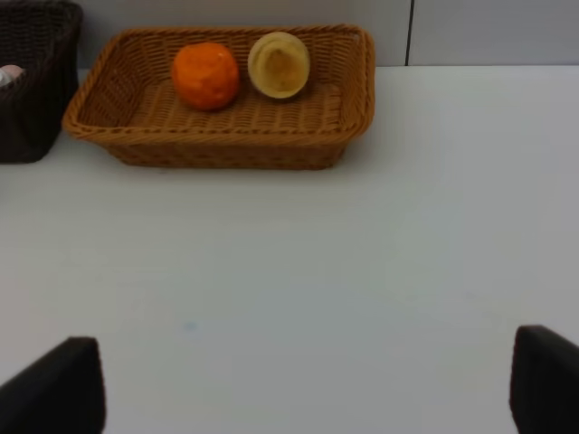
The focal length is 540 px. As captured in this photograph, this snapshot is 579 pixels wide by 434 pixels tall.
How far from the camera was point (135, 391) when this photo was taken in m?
0.403

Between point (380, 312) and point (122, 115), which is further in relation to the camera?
point (122, 115)

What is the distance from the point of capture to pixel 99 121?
0.559 metres

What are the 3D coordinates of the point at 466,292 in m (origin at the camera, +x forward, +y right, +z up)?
(0.436, 0.142, -0.057)

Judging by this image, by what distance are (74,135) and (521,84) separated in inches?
18.88

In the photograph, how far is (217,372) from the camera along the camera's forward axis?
40.7cm

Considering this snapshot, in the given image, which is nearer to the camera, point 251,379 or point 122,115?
point 251,379

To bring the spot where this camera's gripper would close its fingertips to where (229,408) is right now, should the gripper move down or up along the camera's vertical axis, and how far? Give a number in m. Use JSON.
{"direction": "down", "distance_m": 0.102}

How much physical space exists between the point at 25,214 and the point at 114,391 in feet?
0.755

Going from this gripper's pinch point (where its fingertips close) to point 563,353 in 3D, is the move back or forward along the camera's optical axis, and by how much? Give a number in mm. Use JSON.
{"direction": "back", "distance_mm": 19}

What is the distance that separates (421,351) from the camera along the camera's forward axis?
1.327ft

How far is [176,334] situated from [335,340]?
0.410ft

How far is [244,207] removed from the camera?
1.716 feet

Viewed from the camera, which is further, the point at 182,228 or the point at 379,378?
the point at 182,228

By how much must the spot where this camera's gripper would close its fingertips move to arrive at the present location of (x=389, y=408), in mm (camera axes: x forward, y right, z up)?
(258, 65, -98)

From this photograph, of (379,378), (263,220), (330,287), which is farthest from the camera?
(263,220)

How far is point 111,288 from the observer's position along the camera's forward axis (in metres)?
0.469

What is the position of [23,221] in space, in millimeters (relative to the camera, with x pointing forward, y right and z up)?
(536, -258, -1)

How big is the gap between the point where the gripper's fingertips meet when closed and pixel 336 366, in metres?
0.294

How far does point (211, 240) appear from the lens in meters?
0.497

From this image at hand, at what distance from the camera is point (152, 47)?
63.1 centimetres

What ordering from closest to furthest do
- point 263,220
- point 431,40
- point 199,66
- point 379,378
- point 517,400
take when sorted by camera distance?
point 517,400, point 379,378, point 263,220, point 199,66, point 431,40

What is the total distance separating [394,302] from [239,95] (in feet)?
1.028

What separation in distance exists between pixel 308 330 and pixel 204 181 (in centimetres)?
20.7

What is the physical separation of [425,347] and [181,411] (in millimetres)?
183

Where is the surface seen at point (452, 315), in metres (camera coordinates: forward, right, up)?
(0.423, 0.127, -0.073)

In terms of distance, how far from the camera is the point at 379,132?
1.917 feet
